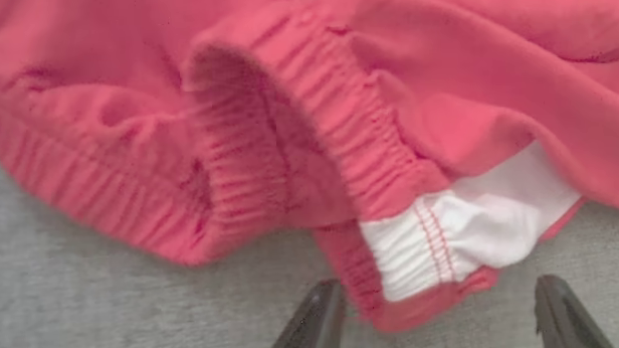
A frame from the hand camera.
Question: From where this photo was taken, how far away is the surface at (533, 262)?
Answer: 6.2 inches

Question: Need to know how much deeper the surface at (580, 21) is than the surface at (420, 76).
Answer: 0.9 inches

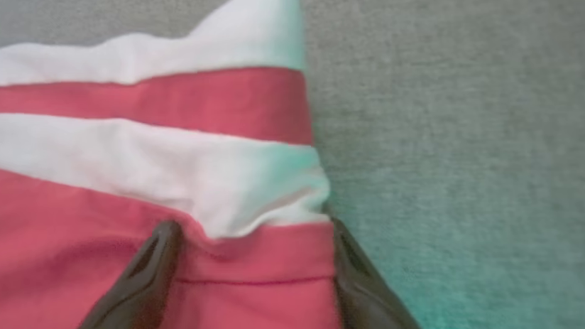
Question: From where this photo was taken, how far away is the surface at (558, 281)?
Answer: 3.5 inches

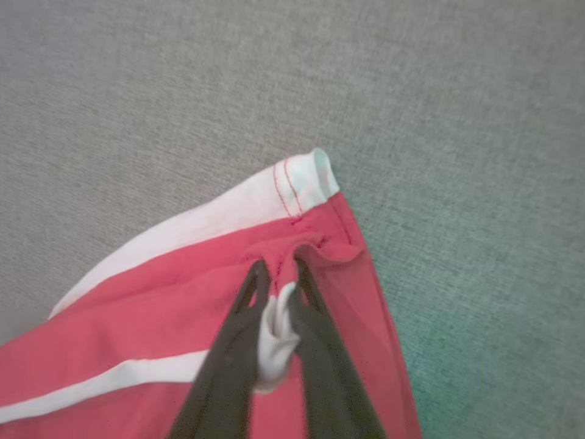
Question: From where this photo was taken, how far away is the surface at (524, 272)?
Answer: 4.0 inches

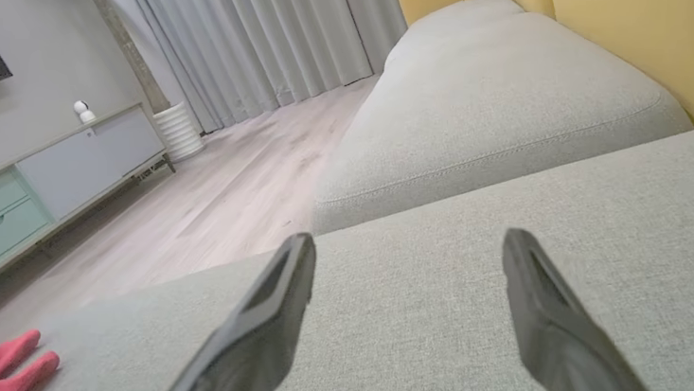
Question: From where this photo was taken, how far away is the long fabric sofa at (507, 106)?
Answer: 26.2 inches

